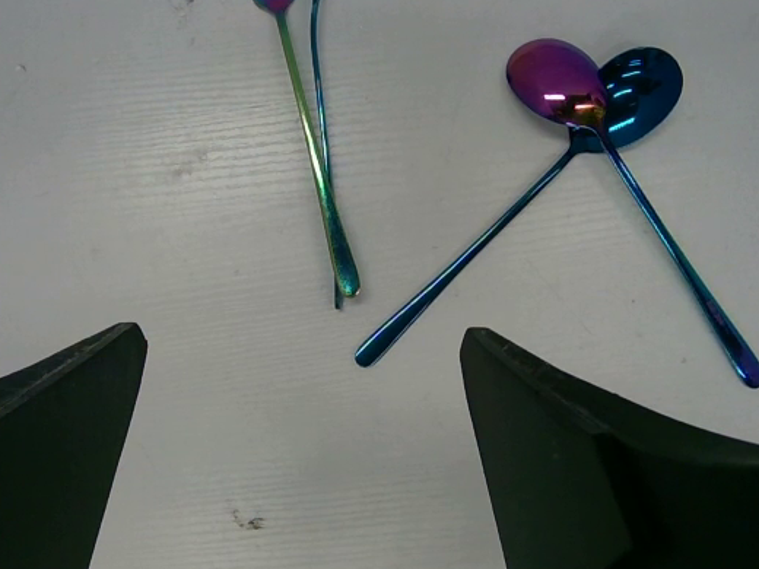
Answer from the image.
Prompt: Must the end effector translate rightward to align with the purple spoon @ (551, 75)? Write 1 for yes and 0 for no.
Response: 1

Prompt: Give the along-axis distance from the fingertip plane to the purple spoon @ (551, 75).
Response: 0.166 m

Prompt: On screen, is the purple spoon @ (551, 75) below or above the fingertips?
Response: above

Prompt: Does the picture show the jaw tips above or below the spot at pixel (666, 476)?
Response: above

